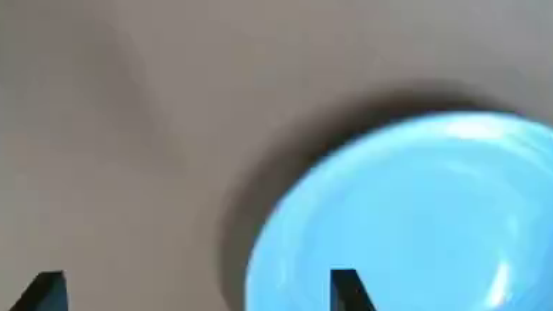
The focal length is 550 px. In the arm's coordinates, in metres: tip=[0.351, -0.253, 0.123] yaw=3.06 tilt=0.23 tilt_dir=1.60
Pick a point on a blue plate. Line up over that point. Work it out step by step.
Blue plate: at (484, 230)
Spot straight below the gripper: (209, 120)
Error right in the picture: about 0.142 m
Error up in the picture: about -0.064 m
Picture right, in the arm's axes = (cos(yaw), sin(yaw)) = (cos(3.06), sin(3.06)) = (-0.997, 0.082)
Picture up, in the arm's axes = (-sin(yaw), cos(yaw)) = (-0.082, -0.997)
Move = error right * picture right + error up * picture up = 0.142 * (-0.997, 0.082) + (-0.064) * (-0.082, -0.997) = (-0.136, 0.075) m
Target = tip + move = (0.351, -0.253) + (-0.136, 0.075) = (0.215, -0.178) m
Length of the move = sqrt((-0.136)^2 + 0.075^2) = 0.155 m
Lined up before the move (within 0.02 m)? 0.155 >= 0.02, so no
